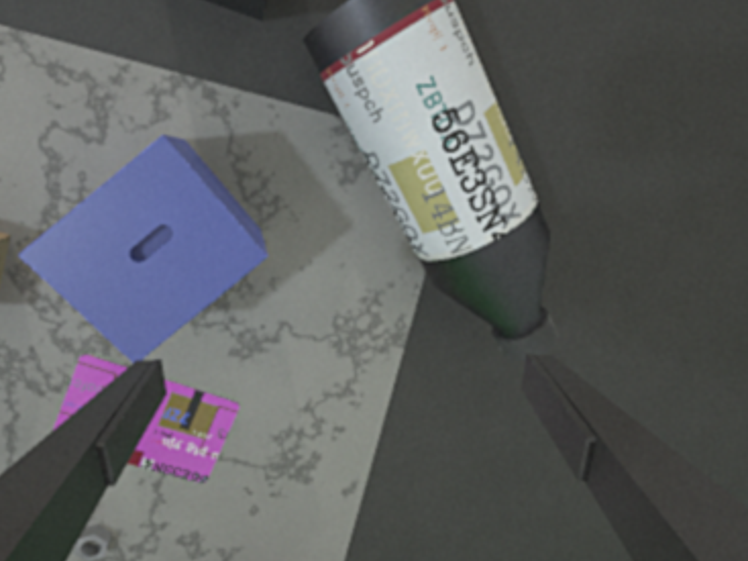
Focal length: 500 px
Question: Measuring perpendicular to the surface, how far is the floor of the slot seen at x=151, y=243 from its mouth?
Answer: 0.6 centimeters.

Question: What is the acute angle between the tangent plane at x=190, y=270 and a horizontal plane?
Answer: 0 deg.

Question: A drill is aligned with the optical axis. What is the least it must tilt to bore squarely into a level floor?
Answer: 20 deg.

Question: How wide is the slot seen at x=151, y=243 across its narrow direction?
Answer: 0.6 centimeters.

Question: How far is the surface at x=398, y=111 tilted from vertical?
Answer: 58 deg.

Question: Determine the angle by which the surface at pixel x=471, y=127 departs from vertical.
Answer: 77 deg.

